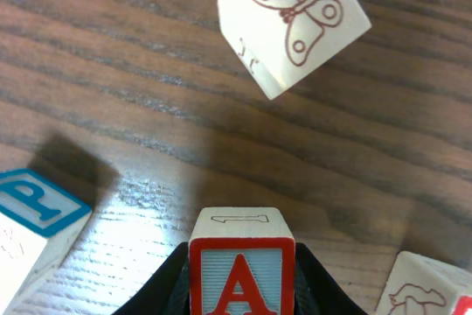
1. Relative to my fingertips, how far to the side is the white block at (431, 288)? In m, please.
0.063 right
